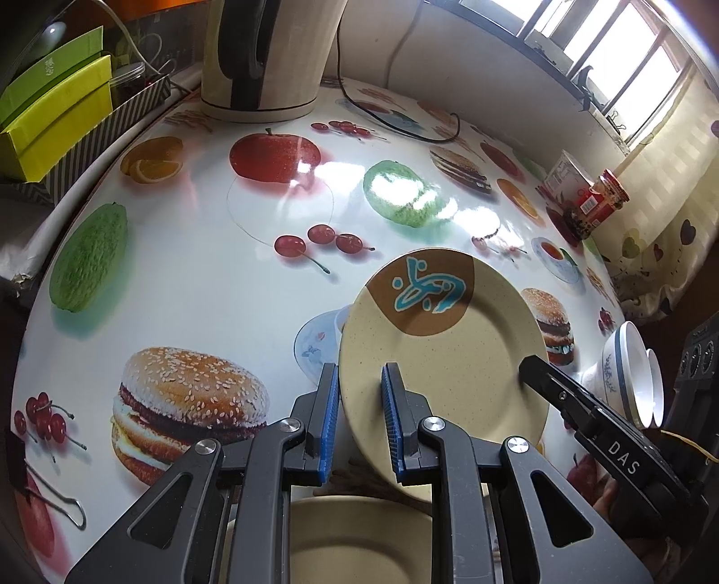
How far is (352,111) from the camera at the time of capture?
0.970 ft

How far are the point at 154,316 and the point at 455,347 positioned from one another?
17.8 cm

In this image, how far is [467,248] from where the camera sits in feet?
0.763

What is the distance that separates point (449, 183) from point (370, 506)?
0.302m

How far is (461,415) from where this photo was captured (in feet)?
0.457

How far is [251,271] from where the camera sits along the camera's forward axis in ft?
0.529

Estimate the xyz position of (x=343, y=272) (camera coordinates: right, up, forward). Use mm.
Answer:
(-9, 20, 181)

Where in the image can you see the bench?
(202, 279)

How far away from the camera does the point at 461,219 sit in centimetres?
25.1

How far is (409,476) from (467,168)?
1.180 feet

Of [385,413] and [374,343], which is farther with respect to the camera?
[374,343]

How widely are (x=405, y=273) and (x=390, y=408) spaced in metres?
0.080

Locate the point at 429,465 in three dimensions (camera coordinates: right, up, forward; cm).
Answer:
(2.0, -4.6, 6.5)

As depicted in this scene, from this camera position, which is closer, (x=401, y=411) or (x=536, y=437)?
(x=401, y=411)

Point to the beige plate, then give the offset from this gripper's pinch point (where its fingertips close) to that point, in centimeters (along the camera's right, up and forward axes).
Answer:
(450, 360), offset (5.3, 0.1, 1.9)

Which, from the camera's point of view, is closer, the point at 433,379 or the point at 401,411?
the point at 401,411

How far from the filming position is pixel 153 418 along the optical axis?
107mm

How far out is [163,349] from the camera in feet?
0.408

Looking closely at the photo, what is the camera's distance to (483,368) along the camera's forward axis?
154 millimetres

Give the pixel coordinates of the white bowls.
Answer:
(634, 373)
